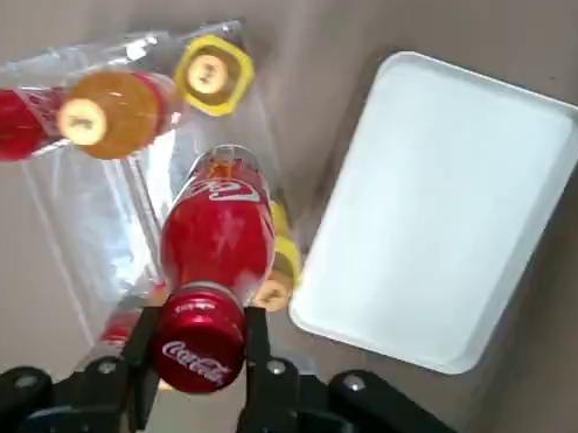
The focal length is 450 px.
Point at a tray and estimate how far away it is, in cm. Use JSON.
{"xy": [459, 162], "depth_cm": 55.9}
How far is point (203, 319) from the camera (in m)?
0.130
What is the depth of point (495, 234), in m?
0.575
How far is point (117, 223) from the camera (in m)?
0.483
